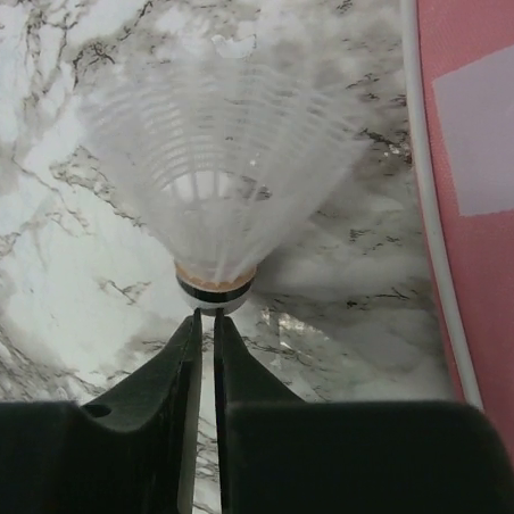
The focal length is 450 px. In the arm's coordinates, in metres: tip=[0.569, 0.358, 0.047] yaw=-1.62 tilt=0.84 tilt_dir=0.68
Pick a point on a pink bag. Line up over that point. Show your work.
Pink bag: at (498, 58)
Going straight down, the gripper lands at: (244, 306)
Offset right in the picture ≈ 0.074 m
Offset up in the picture ≈ 0.074 m
Picture right, in the arm's axes = (cos(yaw), sin(yaw)) = (cos(-1.62), sin(-1.62)) = (-0.049, -0.999)
Picture up, in the arm's axes = (-sin(yaw), cos(yaw)) = (0.999, -0.049)
Move = offset right · picture right + offset up · picture up = 0.074 · (-0.049, -0.999) + 0.074 · (0.999, -0.049) = (0.070, -0.078) m
Target = tip + move = (0.569, 0.358) + (0.070, -0.078) = (0.639, 0.280) m
Length of the move = √(0.070² + (-0.078)²) = 0.105 m
Lined up already (within 0.02 m)? 0.105 ≥ 0.02, so no
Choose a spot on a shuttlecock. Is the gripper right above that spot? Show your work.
Shuttlecock: at (225, 149)
Going straight down, the gripper lands at: (244, 306)
Offset right in the picture ≈ -0.004 m
Offset up in the picture ≈ 0.056 m
Picture right, in the arm's axes = (cos(yaw), sin(yaw)) = (cos(-1.62), sin(-1.62)) = (-0.049, -0.999)
Picture up, in the arm's axes = (-sin(yaw), cos(yaw)) = (0.999, -0.049)
Move = offset right · picture right + offset up · picture up = -0.004 · (-0.049, -0.999) + 0.056 · (0.999, -0.049) = (0.056, 0.001) m
Target = tip + move = (0.569, 0.358) + (0.056, 0.001) = (0.625, 0.359) m
Length of the move = √(0.056² + 0.001²) = 0.056 m
Lined up (within 0.02 m)? 0.056 ≥ 0.02, so no
